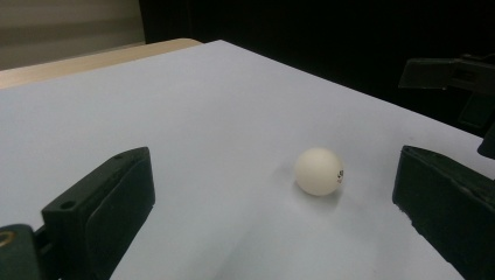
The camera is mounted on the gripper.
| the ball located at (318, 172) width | 38 mm. |
